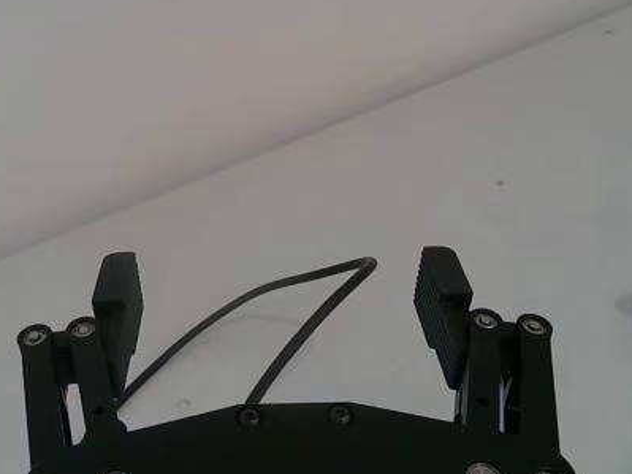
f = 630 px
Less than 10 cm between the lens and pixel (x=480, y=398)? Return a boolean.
False
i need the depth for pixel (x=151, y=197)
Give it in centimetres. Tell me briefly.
56.4 cm or so.
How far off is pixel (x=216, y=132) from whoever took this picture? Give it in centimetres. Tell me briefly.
The camera is 57.7 cm from pixel (x=216, y=132).
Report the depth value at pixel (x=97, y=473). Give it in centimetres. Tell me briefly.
Roughly 11.4 cm.
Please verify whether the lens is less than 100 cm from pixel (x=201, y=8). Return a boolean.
True
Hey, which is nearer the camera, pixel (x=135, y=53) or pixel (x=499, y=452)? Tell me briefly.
Pixel (x=499, y=452) is closer.
